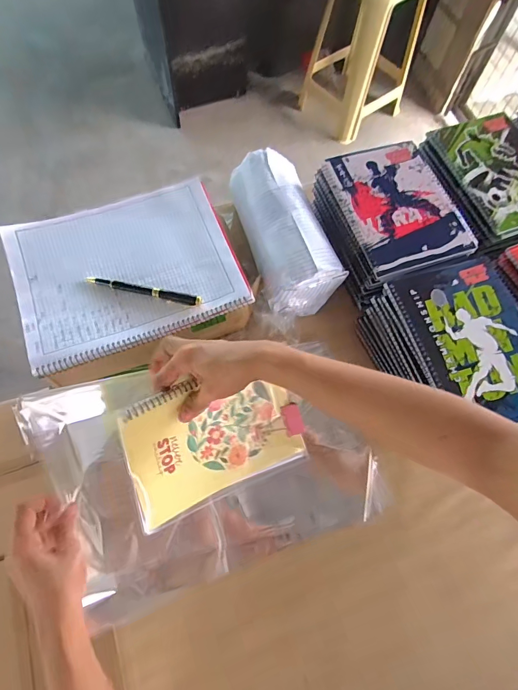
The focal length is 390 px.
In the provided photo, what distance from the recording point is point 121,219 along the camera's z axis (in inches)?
21.39

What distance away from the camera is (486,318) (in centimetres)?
48.7

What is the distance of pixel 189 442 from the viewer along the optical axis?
0.437 meters

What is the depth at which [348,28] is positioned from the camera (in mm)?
2126

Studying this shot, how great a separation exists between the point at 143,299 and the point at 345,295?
302 mm

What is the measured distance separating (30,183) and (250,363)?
237.1 centimetres

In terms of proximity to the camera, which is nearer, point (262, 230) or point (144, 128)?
point (262, 230)

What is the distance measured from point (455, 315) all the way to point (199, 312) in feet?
1.050

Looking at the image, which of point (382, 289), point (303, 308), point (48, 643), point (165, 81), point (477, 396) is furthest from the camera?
point (165, 81)

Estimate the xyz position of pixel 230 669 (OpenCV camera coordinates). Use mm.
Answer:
(-33, 373, 452)

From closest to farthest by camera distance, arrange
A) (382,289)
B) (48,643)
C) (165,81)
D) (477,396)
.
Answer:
(48,643), (477,396), (382,289), (165,81)

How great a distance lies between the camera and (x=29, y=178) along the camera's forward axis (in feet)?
7.175

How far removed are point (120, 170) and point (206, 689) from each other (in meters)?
2.125

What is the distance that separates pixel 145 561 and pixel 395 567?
0.311 m

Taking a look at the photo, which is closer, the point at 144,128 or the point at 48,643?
the point at 48,643

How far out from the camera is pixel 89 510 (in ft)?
1.447

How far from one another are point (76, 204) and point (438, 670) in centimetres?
217.6

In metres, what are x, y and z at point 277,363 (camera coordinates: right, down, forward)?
(0.018, 0.017, 0.370)

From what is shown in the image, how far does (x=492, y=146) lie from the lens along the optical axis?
24.12 inches

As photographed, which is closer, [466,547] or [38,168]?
[466,547]

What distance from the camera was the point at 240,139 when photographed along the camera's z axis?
224.9 cm

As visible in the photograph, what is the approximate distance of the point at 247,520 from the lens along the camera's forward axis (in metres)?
0.493

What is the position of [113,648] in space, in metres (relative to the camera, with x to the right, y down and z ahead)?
(-0.162, 0.338, 0.437)
